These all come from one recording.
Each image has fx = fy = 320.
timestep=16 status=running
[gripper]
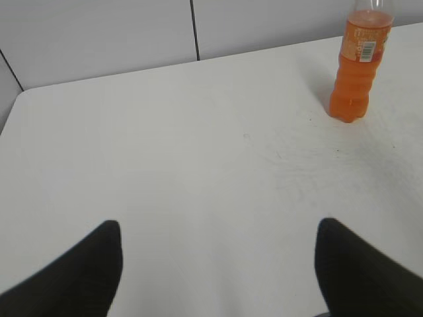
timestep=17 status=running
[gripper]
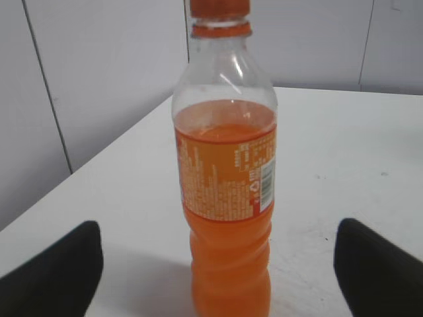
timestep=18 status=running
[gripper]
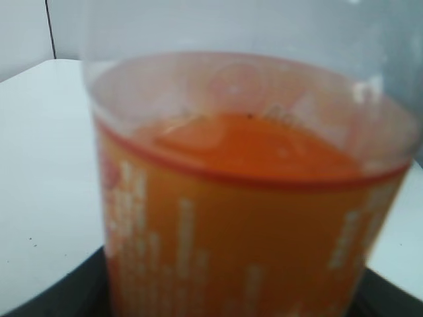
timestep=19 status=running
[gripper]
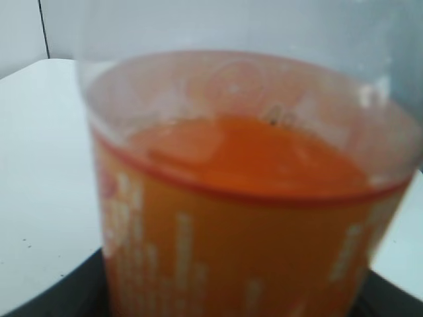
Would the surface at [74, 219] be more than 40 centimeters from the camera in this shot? No
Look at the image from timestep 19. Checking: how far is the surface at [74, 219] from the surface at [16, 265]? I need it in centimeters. 4.9
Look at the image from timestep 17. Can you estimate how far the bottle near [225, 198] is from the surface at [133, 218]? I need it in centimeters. 19.4
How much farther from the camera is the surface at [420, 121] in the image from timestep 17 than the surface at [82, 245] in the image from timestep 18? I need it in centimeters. 35.1
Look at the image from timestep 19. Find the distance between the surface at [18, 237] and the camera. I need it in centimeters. 22.7
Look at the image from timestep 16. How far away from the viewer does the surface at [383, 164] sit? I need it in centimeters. 47.0
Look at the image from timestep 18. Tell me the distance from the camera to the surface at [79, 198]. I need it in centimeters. 27.0
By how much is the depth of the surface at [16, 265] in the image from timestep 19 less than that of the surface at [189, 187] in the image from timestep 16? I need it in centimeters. 25.9
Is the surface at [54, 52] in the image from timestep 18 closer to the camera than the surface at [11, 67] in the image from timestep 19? No
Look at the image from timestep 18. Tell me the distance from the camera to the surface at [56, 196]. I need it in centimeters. 26.9
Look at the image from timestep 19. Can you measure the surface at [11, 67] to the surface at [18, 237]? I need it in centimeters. 46.7
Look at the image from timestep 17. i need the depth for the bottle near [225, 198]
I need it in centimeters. 18.0
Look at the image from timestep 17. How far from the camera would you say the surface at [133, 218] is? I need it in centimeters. 34.5
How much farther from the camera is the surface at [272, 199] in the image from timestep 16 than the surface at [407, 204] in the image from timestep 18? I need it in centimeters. 13.8
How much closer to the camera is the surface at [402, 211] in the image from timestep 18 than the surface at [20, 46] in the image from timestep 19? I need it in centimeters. 30.8
